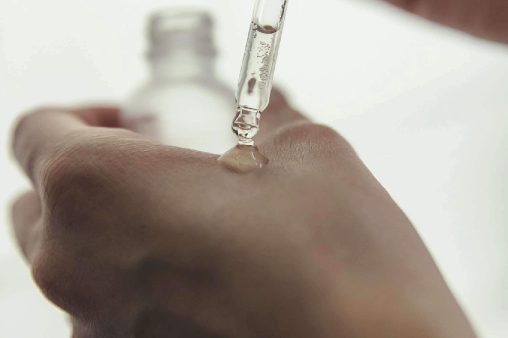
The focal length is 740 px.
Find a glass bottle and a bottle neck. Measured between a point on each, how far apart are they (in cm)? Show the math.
Glass bottle: pixel (183, 86), depth: about 22.2 cm
Bottle neck: pixel (181, 65), depth: about 22.7 cm
Difference in the image plane: about 0.7 cm
Depth difference = 22.7 - 22.2 = 0.5 cm
Distance = sqrt(difference in the image plane^2 + depth difference^2) = sqrt(0.7^2 + 0.5^2) = 0.9 cm
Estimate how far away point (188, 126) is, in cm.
21.5
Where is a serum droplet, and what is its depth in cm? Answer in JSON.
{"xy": [243, 159], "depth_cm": 15.6}
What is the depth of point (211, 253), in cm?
14.4
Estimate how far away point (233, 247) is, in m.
0.144
